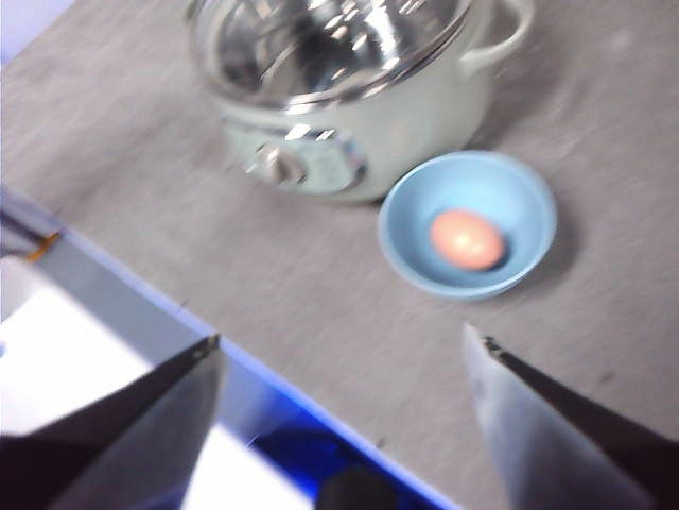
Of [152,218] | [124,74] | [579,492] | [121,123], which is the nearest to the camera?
[579,492]

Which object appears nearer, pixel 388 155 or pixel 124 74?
pixel 388 155

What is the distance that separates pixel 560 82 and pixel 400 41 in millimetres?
154

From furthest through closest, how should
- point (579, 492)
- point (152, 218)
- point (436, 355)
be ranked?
1. point (152, 218)
2. point (436, 355)
3. point (579, 492)

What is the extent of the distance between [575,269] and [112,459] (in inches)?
13.93

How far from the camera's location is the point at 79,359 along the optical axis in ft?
1.446

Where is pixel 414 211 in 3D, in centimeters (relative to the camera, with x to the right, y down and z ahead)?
(5.4, -3.4, 38.6)

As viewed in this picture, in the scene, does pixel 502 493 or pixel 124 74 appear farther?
pixel 124 74

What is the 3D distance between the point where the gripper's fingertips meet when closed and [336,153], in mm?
239

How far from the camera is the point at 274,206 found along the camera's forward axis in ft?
1.525

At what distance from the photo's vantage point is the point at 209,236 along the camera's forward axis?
466mm

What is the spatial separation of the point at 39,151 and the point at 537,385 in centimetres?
66.4

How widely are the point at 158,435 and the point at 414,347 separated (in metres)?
0.289

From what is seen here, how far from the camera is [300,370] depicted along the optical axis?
0.379 m

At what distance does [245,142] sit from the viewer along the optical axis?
1.253 ft

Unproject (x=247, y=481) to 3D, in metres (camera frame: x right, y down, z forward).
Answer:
(-0.074, 0.168, 0.354)

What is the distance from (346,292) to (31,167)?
444 millimetres

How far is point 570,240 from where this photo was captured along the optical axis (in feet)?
1.227

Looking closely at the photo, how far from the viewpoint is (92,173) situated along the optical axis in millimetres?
549

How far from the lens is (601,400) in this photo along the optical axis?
1.039ft

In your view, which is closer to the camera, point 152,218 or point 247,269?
point 247,269

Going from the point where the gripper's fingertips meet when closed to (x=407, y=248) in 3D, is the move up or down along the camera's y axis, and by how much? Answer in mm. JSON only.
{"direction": "up", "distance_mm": 30}

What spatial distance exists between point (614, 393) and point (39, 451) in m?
0.340

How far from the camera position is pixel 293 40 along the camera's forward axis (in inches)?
18.36

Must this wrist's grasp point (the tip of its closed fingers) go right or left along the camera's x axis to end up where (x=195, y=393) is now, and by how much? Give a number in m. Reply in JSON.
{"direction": "left", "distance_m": 0.034}

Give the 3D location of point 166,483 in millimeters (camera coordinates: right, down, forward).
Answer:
(-37, 46, 97)

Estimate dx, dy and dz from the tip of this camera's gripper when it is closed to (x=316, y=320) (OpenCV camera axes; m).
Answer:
(-0.026, 0.030, 0.263)
